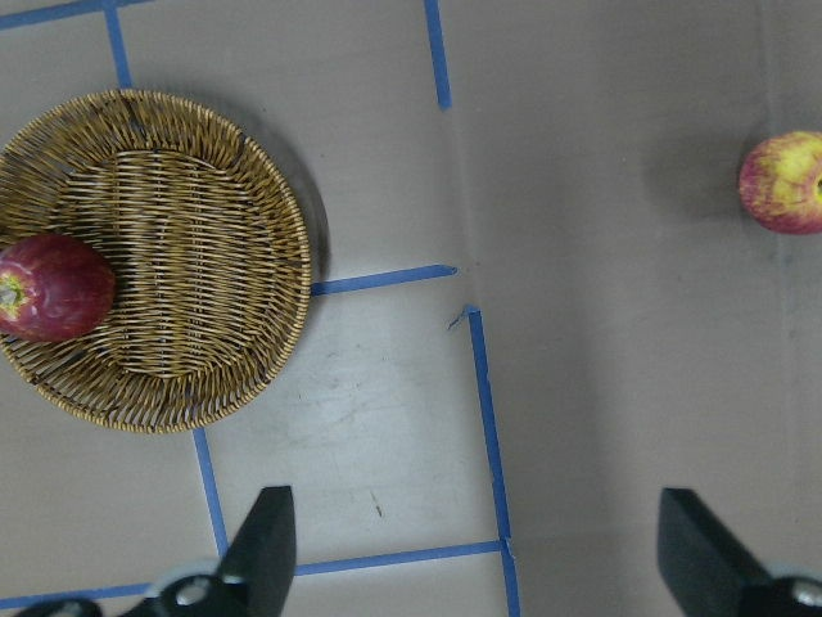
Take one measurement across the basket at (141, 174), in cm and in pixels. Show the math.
True span: about 23.9 cm
Edges: (155, 93), (155, 432)
Span in pixels = 432 - 93 = 339 px
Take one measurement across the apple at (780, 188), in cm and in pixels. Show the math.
True span: about 6.4 cm
Edges: (780, 135), (780, 232)
Span in pixels = 232 - 135 = 97 px
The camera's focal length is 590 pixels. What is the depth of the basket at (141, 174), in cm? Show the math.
Depth = focal length * true span / span in pixels = 590 * 23.9 / 339 = 41.6 cm
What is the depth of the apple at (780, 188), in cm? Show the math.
Depth = focal length * true span / span in pixels = 590 * 6.4 / 97 = 38.9 cm
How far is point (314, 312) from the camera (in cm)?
46.1
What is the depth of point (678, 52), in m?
0.430
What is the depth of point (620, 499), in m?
0.481
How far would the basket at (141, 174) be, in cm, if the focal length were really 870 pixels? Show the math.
Depth = focal length * true span / span in pixels = 870 * 23.9 / 339 = 61.3 cm
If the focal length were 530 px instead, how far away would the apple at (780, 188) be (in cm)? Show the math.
Depth = focal length * true span / span in pixels = 530 * 6.4 / 97 = 35.0 cm
